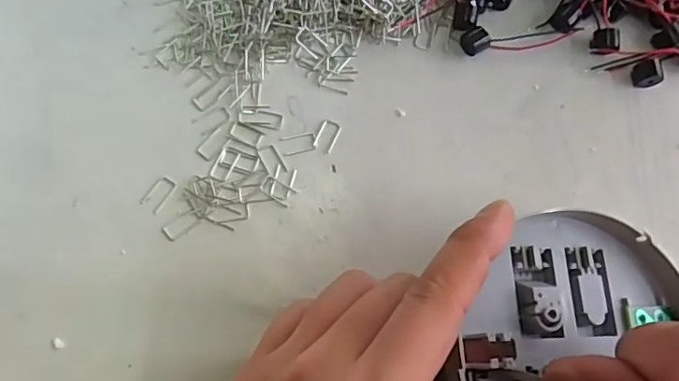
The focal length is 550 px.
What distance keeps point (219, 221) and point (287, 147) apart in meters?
0.046

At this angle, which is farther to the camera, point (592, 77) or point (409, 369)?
point (592, 77)

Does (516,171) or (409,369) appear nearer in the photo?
(409,369)

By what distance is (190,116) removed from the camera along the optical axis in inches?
10.11

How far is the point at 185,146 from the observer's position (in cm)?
25.2

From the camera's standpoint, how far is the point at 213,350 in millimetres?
228

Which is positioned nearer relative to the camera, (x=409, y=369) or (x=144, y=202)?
(x=409, y=369)

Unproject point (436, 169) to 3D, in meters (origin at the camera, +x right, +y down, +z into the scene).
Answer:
(0.044, -0.010, 0.251)

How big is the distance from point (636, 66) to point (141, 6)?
240mm

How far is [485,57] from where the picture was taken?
271 mm

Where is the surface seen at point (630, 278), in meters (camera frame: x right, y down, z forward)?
(0.118, 0.036, 0.225)

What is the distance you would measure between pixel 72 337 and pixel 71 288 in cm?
2.0

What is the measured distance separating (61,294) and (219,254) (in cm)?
6.7

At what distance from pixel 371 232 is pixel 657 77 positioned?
0.502ft

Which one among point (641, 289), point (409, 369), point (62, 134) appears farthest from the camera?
point (62, 134)

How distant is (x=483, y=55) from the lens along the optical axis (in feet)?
0.890

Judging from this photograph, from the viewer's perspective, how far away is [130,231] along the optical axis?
0.240 meters

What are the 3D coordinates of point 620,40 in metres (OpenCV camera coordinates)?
(0.137, -0.073, 0.271)

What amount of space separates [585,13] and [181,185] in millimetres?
207

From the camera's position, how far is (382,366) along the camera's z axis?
165mm

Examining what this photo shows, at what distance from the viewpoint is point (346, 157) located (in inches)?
9.96

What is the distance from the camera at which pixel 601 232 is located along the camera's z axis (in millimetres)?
228

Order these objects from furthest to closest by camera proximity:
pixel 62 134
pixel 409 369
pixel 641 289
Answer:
pixel 62 134, pixel 641 289, pixel 409 369
